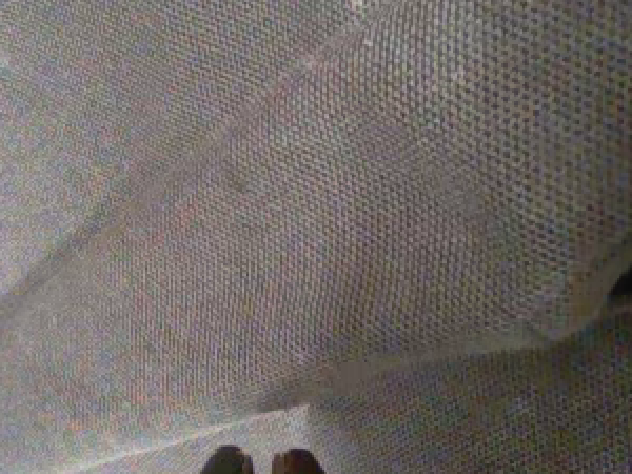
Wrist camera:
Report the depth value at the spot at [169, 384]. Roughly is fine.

108 mm.

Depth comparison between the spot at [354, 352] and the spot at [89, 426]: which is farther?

The spot at [89, 426].

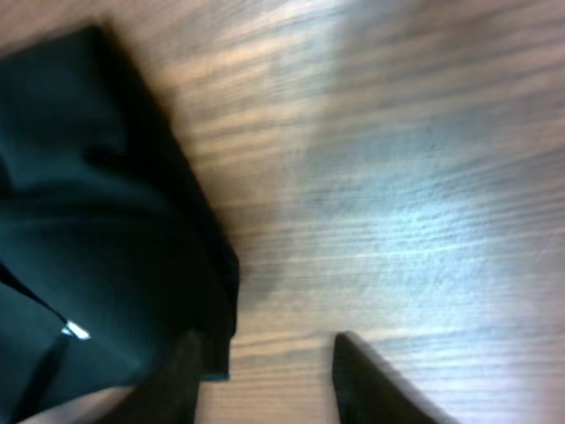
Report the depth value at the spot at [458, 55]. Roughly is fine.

128 mm.

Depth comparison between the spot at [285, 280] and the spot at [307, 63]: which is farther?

The spot at [285, 280].

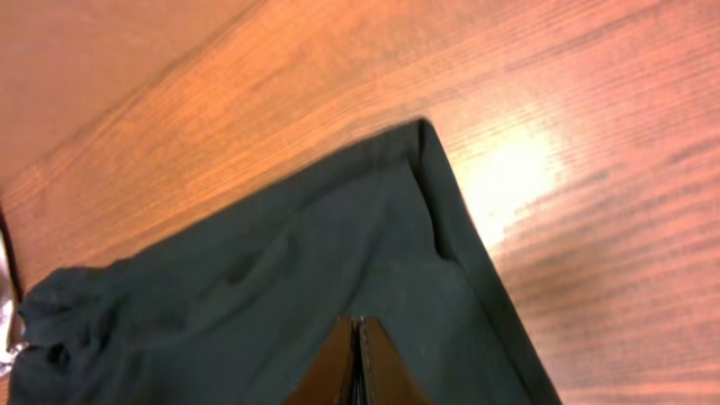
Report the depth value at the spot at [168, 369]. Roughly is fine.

369 mm.

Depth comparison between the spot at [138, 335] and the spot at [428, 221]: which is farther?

The spot at [138, 335].

